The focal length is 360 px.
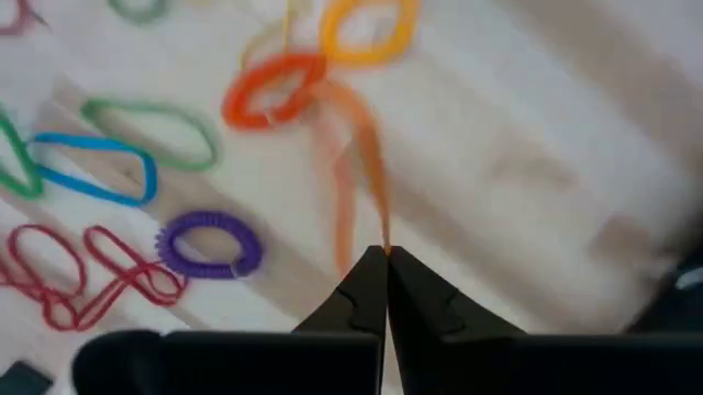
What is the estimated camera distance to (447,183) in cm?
21.5

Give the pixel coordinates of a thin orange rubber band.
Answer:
(357, 154)

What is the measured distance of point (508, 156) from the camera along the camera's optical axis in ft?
0.700

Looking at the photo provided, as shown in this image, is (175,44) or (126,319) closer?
(175,44)

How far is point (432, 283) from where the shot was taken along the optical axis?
0.078m

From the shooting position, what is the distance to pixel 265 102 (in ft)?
0.673

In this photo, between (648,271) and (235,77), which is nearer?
(235,77)

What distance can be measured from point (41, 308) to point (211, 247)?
0.114 metres

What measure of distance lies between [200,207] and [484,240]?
0.571 ft

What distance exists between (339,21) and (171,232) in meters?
0.157

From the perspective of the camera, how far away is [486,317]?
0.207 feet

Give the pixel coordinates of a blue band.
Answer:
(95, 170)

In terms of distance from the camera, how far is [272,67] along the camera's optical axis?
203 millimetres

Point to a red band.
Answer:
(82, 273)

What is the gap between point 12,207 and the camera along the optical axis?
210 millimetres

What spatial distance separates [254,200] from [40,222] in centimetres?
12.9

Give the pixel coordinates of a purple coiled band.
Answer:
(209, 244)

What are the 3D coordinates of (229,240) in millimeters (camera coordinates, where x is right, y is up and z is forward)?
(-75, -25, 216)

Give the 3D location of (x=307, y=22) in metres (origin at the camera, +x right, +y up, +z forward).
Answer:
(-0.026, 0.100, 0.200)

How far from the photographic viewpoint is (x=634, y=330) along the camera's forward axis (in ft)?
0.749
